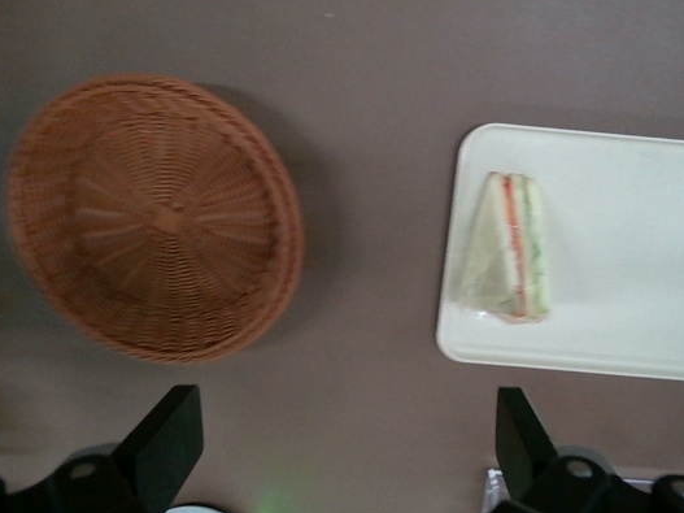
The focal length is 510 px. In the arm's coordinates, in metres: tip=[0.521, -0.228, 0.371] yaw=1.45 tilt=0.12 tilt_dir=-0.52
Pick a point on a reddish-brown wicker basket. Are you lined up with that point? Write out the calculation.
Reddish-brown wicker basket: at (155, 212)
Where the gripper would land: (392, 185)
Error right in the picture ≈ -0.248 m
Error up in the picture ≈ -0.025 m
Picture right, in the arm's axes = (cos(yaw), sin(yaw)) = (cos(1.45), sin(1.45)) = (0.121, 0.993)
Picture up, in the arm's axes = (-sin(yaw), cos(yaw)) = (-0.993, 0.121)
Move = error right × picture right + error up × picture up = -0.248 × (0.121, 0.993) + (-0.025) × (-0.993, 0.121) = (-0.005, -0.249) m
Goal = tip + move = (0.521, -0.228) + (-0.005, -0.249) = (0.516, -0.477) m
Length of the move = √((-0.005)² + (-0.249)²) = 0.249 m
Lined up (within 0.02 m)? 0.249 ≥ 0.02, so no
